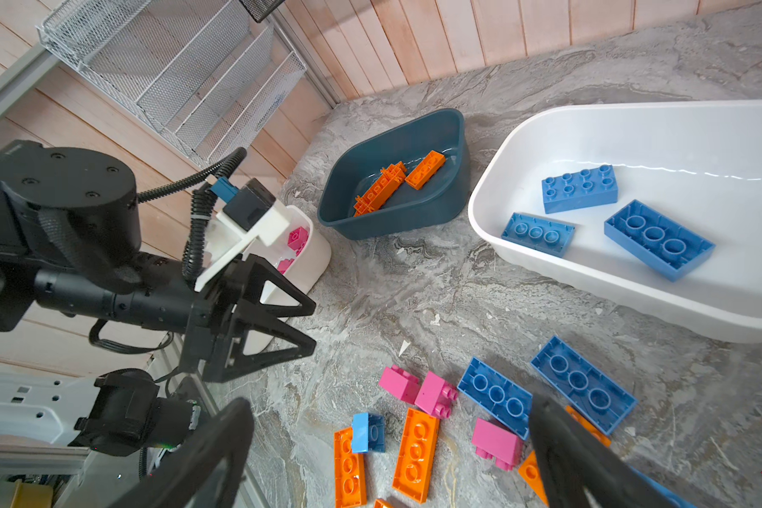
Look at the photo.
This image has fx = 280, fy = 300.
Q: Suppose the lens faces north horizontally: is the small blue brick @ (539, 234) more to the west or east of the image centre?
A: East
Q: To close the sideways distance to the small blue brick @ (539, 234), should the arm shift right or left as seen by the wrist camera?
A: Right
